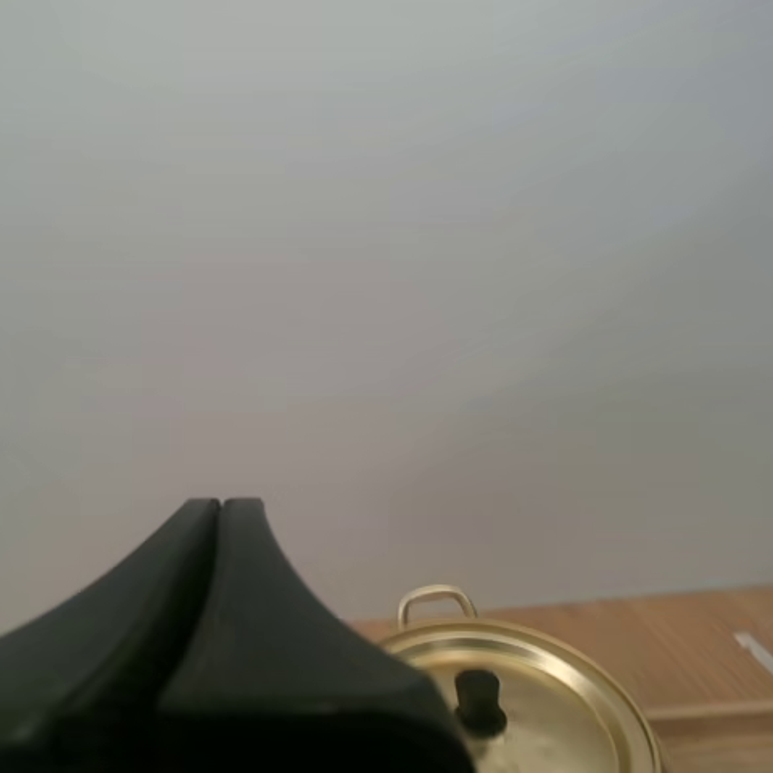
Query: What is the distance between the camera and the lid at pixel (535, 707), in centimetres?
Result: 33.6 centimetres
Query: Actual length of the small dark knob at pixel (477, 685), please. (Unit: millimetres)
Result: 32 millimetres
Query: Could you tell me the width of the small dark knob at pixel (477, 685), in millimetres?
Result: 19 millimetres
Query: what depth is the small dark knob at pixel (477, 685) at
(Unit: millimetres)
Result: 320 millimetres
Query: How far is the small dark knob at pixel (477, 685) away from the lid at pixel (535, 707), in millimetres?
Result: 44 millimetres
